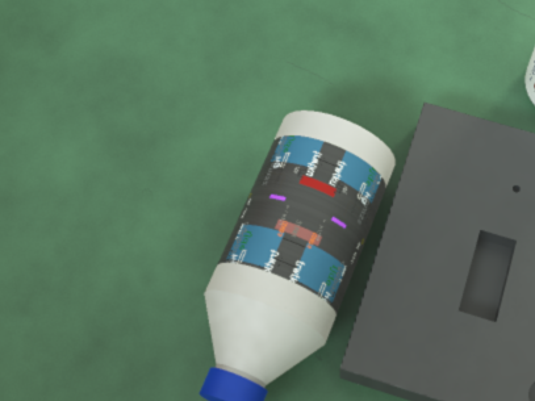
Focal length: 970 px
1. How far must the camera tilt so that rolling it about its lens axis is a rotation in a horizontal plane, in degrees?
21
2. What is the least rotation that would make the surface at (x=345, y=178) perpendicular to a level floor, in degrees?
63
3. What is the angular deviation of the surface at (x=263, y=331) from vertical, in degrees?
54
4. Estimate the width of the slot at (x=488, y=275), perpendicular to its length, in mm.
20
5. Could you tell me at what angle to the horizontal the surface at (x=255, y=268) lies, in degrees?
15
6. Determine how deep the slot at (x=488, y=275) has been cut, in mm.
14
